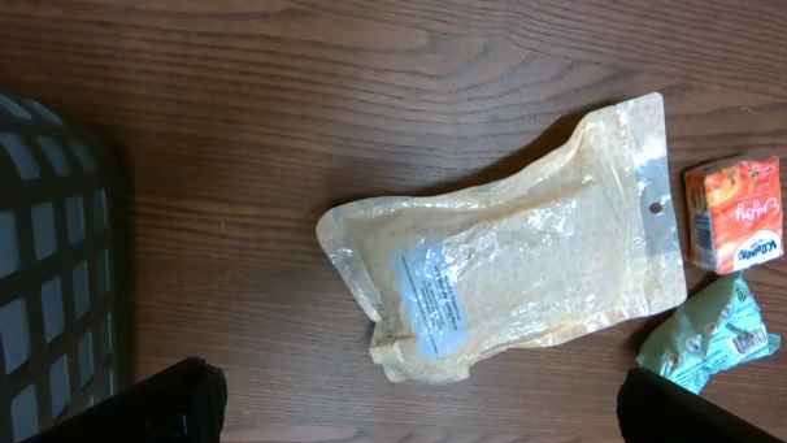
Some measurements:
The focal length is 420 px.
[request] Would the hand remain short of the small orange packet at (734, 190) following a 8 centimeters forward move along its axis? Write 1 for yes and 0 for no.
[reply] 1
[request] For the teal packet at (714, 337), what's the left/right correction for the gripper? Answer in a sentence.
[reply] Measured left/right from the fingertips, the teal packet at (714, 337) sits 21.3 centimeters right.
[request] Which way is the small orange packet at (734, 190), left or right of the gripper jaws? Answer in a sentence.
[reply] The small orange packet at (734, 190) lies to the gripper's right.
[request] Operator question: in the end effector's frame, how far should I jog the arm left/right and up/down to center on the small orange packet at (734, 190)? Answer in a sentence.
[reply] To line the gripper up with the small orange packet at (734, 190) in its own frame, it should move 21.4 centimeters right and 2.4 centimeters down.
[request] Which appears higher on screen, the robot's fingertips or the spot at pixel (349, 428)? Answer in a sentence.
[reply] The robot's fingertips are higher in the picture.
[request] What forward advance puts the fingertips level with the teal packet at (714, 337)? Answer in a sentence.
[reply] Looking down the gripper's axis, the fingertips are behind the teal packet at (714, 337) by 16.5 centimeters.
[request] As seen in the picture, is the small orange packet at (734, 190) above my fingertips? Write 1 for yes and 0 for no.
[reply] 1.
